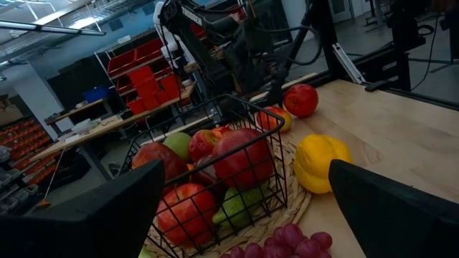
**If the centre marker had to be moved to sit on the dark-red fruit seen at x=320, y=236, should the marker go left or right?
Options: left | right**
right

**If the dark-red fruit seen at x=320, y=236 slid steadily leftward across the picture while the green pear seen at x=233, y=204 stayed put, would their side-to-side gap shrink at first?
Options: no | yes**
yes

